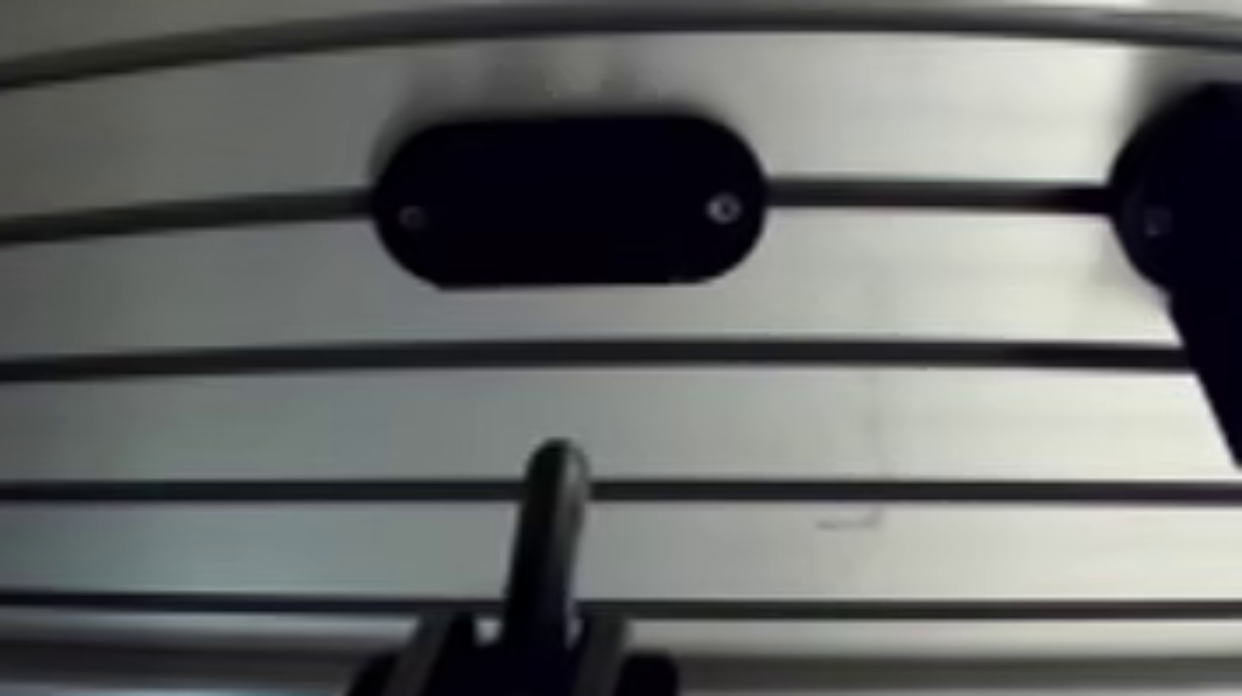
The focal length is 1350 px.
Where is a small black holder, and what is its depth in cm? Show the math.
Location: (523, 201)
Endpoints: (372, 205), (764, 197)
Size in the image = √((764 - 372)² + (205 - 197)²) = 392 px
Real size ≈ 10.3 cm
Depth = focal length · real size / size in the image = 1350 · 10.3 / 392 = 35.5 cm
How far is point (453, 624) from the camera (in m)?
0.169
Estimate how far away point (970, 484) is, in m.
0.412
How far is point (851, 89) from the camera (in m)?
0.328
